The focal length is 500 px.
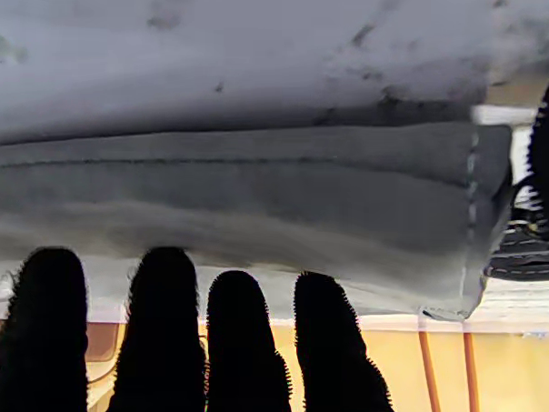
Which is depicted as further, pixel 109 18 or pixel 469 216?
pixel 469 216

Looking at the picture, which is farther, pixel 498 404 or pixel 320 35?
pixel 498 404

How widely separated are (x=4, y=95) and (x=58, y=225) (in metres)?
0.034

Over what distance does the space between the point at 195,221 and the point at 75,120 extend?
0.029 metres

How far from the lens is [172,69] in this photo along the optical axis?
72 mm

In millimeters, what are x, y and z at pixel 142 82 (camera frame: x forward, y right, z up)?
(76, -20, 19)

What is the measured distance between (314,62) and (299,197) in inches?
1.01

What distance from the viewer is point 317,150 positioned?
85 mm

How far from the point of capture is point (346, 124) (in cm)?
8.7

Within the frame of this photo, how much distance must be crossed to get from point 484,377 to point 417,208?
0.607 meters

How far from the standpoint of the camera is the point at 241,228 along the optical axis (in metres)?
0.098

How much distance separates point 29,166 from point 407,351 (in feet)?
1.903

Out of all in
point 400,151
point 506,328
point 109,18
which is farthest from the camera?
point 506,328

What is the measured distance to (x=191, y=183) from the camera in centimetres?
8.8

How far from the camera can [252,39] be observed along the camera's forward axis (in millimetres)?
66

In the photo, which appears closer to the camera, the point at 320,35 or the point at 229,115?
the point at 320,35

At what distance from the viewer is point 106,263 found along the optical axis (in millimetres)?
132

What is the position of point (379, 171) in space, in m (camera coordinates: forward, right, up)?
(0.085, 0.018, 0.006)

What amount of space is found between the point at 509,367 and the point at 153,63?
672mm

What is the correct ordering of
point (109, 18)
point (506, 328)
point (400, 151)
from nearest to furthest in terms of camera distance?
point (109, 18), point (400, 151), point (506, 328)

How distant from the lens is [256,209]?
9.0 cm

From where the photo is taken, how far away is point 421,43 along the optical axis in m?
0.067

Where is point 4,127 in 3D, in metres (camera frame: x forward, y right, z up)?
(0.089, -0.050, 0.014)
